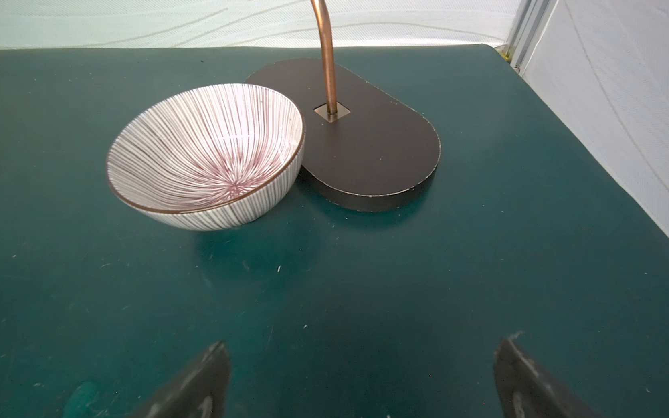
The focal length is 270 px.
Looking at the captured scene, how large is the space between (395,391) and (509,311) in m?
0.086

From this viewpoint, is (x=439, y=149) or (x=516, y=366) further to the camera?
(x=439, y=149)

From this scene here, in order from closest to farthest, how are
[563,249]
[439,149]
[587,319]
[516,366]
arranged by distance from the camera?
[516,366] → [587,319] → [563,249] → [439,149]

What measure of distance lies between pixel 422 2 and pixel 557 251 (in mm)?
343

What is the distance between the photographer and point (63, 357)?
162mm

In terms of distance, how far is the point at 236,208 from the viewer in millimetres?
168

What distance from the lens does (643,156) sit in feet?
0.774

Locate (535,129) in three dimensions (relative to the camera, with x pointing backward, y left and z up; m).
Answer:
(-0.275, -0.220, 0.081)

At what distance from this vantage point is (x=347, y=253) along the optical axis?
19.2cm

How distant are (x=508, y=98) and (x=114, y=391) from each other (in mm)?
420

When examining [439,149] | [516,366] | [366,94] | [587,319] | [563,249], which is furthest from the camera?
[366,94]

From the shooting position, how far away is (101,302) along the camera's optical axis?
17.9 centimetres

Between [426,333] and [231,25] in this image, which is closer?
[426,333]

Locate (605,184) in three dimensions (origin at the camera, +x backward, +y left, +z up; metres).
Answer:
(-0.224, -0.248, 0.021)

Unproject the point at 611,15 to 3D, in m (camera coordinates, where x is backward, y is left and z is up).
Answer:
(-0.262, -0.301, 0.197)

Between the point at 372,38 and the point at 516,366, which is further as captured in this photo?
the point at 372,38

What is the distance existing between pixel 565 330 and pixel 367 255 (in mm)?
128

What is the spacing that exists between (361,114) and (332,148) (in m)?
0.055

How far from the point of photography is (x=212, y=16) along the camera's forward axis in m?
0.378

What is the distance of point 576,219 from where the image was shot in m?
0.202

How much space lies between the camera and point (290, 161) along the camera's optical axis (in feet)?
0.569

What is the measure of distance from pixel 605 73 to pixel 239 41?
1.511 feet

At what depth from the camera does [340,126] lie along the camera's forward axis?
0.251 metres
